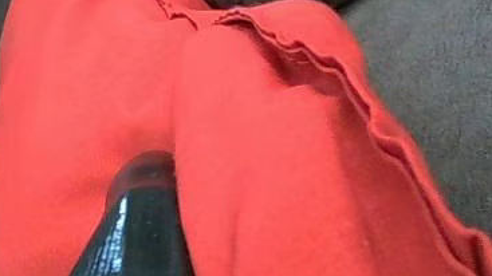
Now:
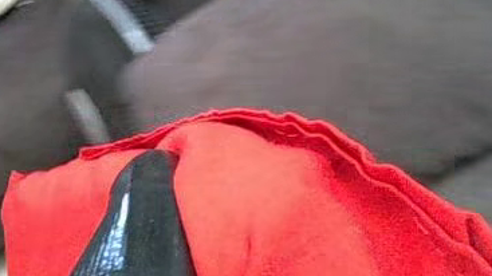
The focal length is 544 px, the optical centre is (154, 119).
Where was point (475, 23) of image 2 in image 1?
out of view
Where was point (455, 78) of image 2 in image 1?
out of view
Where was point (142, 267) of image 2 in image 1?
on the gripper
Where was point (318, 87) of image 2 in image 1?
out of view
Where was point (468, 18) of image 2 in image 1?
out of view
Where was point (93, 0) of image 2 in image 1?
out of view
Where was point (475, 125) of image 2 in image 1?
out of view
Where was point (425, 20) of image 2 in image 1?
out of view
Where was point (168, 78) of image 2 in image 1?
out of view
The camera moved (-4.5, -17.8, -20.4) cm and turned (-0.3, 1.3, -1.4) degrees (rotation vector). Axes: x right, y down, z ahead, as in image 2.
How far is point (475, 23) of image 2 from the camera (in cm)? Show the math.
Same point in image 1: out of view, so can't triangulate
Estimated depth ≈ 44.1 cm
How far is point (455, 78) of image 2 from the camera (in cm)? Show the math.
Same point in image 1: out of view, so can't triangulate
Estimated depth ≈ 42.9 cm
